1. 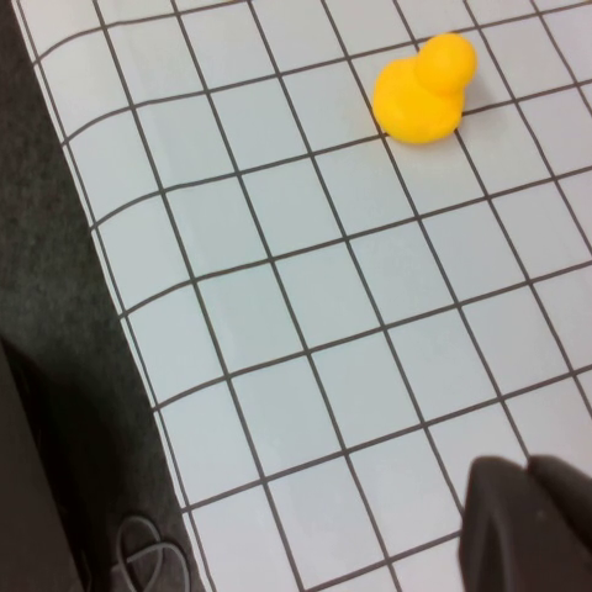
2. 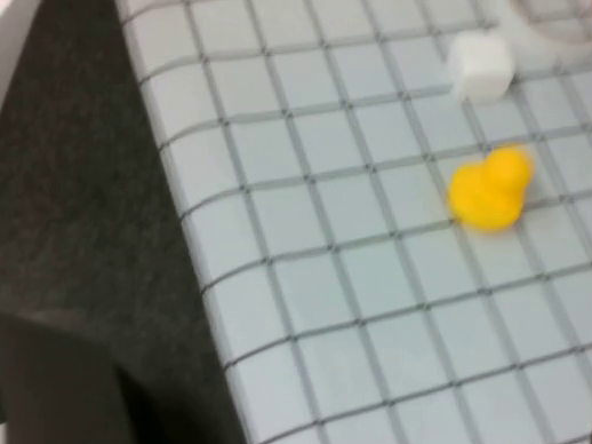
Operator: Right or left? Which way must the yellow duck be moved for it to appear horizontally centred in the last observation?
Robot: Left
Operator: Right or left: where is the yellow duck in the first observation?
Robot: Right
